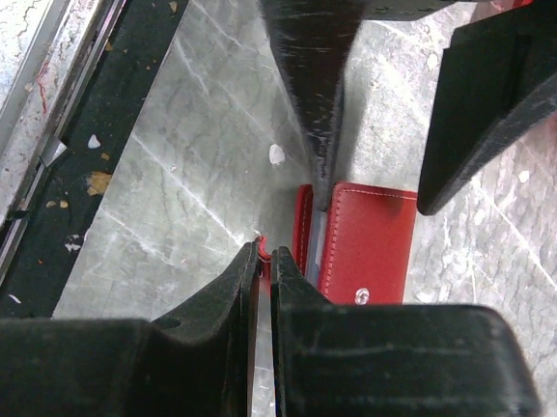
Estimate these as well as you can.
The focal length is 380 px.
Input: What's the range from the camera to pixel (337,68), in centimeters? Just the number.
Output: 9.5
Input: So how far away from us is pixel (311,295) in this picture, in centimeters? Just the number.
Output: 9.3
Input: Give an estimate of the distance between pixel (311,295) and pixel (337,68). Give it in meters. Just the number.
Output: 0.057
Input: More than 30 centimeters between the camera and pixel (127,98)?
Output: No.
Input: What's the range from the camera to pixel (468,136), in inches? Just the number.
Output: 5.0
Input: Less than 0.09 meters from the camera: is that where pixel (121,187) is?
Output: No.
